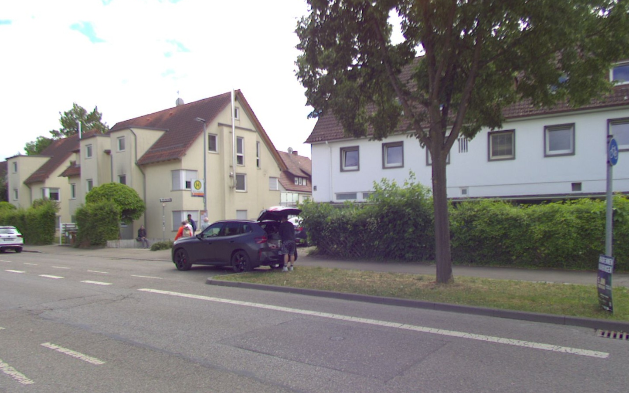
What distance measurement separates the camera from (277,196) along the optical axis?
123 feet

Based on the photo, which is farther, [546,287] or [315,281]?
[315,281]

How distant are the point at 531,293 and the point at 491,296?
3.72 ft

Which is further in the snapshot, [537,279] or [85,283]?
[85,283]

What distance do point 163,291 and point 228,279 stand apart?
6.40 feet

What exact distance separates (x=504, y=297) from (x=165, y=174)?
27320 mm

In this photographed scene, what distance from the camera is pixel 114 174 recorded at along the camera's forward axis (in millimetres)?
33255

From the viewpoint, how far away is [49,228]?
104ft

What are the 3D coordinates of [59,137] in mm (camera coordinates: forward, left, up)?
(55662, 32567, 7250)

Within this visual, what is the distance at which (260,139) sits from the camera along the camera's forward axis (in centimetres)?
3628

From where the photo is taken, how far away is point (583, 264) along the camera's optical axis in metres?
11.4

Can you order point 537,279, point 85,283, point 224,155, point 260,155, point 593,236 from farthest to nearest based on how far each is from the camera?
point 260,155
point 224,155
point 85,283
point 593,236
point 537,279

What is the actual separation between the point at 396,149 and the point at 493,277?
17791 mm

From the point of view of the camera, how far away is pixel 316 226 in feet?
53.7

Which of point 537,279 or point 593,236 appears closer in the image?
point 537,279

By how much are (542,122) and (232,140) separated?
2095 centimetres

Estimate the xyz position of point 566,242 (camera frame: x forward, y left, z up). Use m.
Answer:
(11.23, -6.50, -1.15)

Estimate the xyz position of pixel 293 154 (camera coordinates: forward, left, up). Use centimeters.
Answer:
(6822, 328, 626)

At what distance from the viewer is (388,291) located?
347 inches

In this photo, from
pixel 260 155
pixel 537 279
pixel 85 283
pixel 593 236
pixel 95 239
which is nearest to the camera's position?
pixel 537 279

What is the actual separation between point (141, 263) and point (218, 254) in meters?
6.95

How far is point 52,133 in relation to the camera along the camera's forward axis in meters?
56.1

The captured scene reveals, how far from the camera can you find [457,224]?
13592 mm
